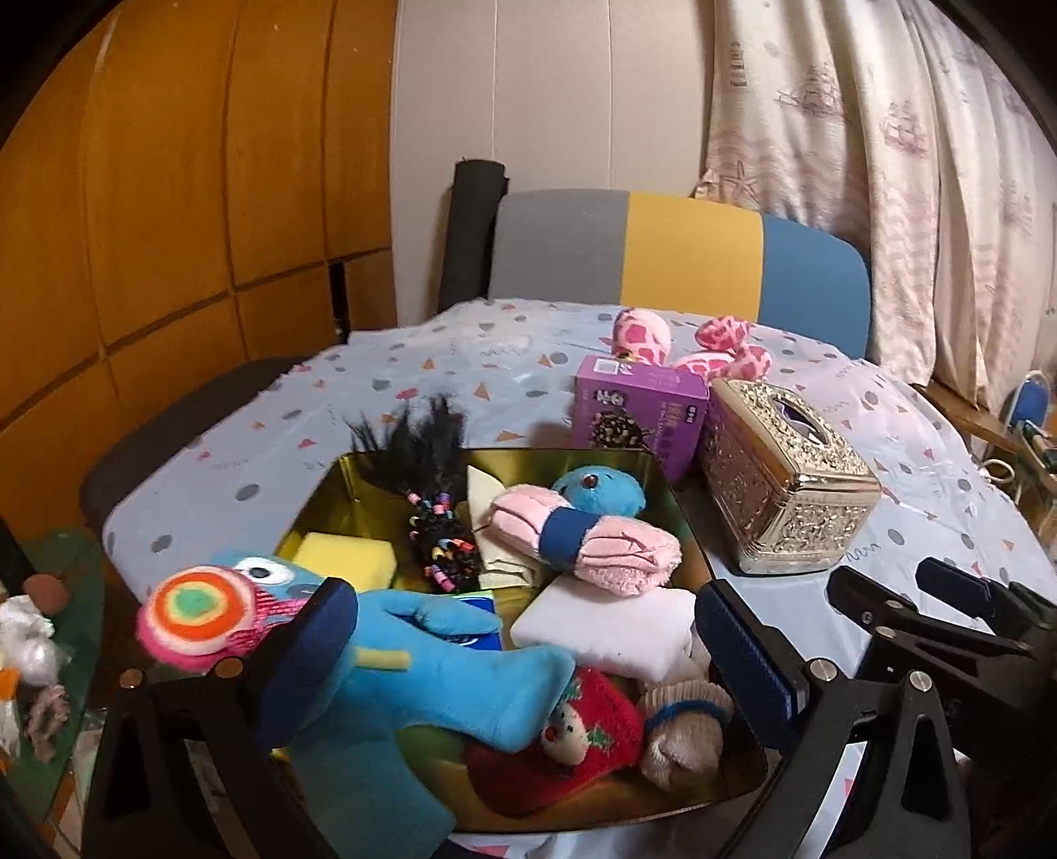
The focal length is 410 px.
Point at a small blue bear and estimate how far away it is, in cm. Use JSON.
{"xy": [596, 490], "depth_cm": 26.7}
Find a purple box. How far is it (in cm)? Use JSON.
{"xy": [635, 410], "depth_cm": 34.0}
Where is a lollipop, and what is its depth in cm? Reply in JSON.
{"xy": [199, 612], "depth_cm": 11.0}
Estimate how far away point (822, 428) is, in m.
0.282
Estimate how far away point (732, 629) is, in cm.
8.5
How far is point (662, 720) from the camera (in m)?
0.151
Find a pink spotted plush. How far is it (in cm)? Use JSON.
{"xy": [723, 334], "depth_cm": 42.2}
